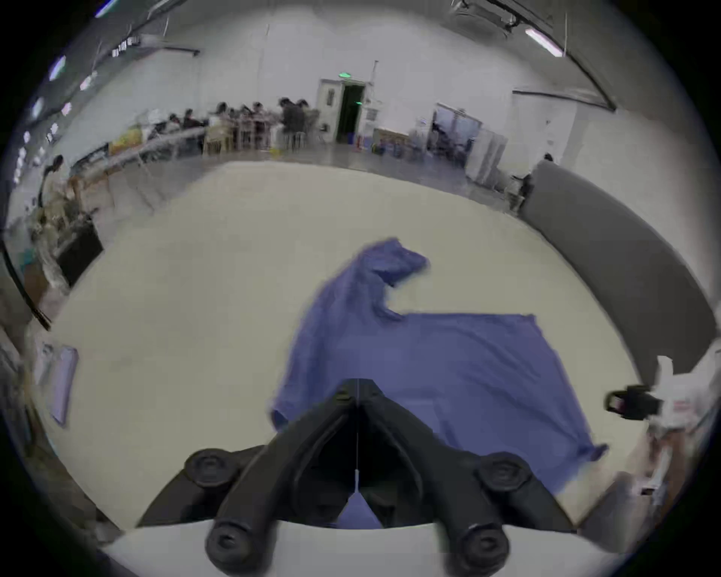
What's the distance from my viewpoint to point (488, 194)?
Options: 313.3 centimeters | 565.2 centimeters
565.2 centimeters
For point (486, 242) and point (379, 264), whose distance to the camera is larger?
Options: point (486, 242) | point (379, 264)
point (486, 242)
Quick one: how much further out is point (469, 183) than point (356, 165)?
Options: 116.5 centimeters | 164.9 centimeters | 233.3 centimeters
164.9 centimeters
Does point (248, 420) or point (472, 372) sit farther from the camera?
Options: point (472, 372) | point (248, 420)
point (472, 372)
